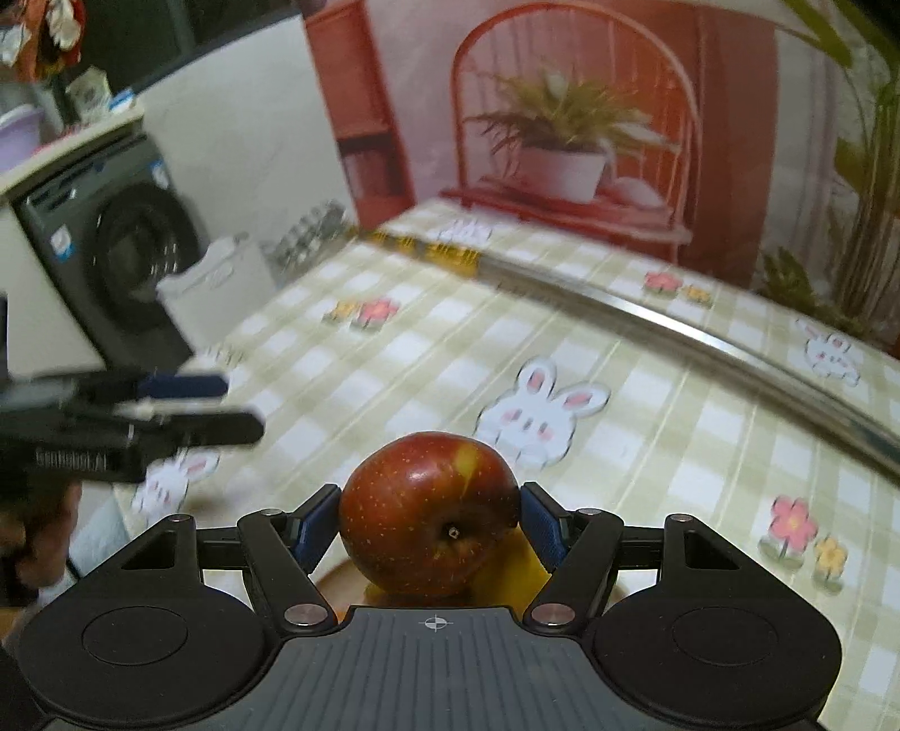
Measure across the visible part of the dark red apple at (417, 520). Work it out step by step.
Physical size ≈ 5.6 cm
Opposite edges: (367, 579), (484, 444)
Apparent size = √((484 − 367)² + (579 − 444)²) = 179 px
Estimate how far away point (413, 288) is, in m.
0.441
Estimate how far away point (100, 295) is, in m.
0.907
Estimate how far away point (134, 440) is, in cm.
13.3
